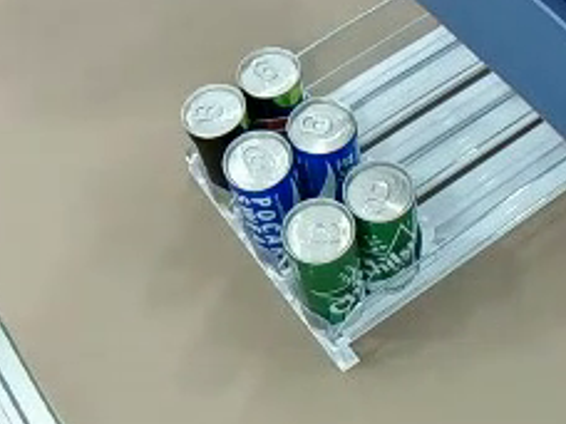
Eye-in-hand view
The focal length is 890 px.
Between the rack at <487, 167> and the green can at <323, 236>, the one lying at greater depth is the rack.
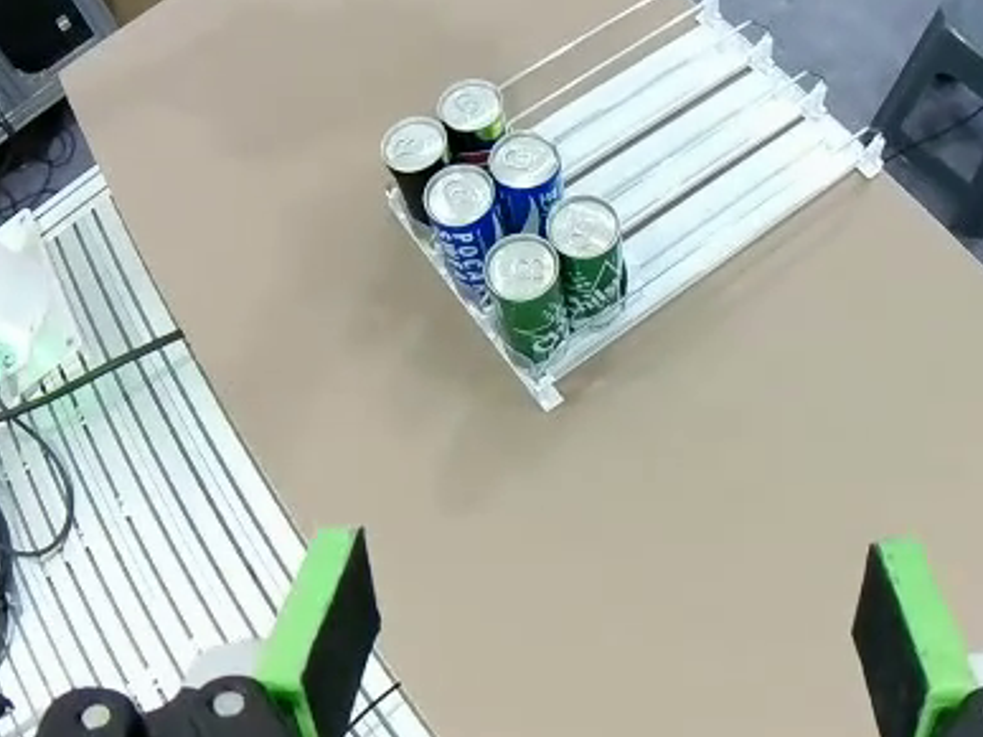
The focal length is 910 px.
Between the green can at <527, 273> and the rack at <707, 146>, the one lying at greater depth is the rack.
